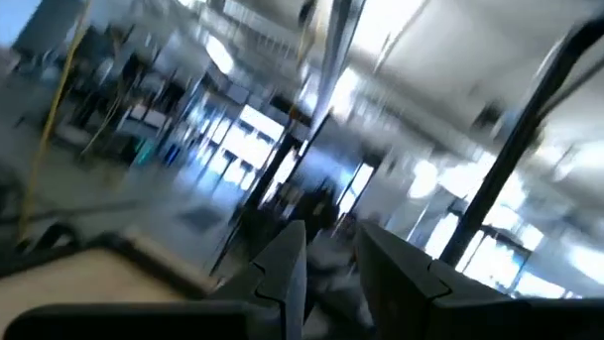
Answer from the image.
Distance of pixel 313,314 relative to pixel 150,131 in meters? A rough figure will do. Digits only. 4.2
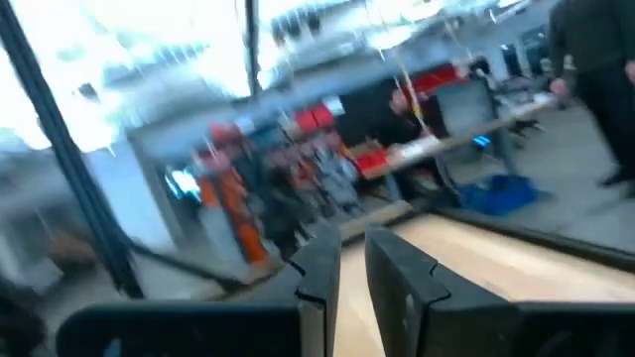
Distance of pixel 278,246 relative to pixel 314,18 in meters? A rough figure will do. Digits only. 2.9
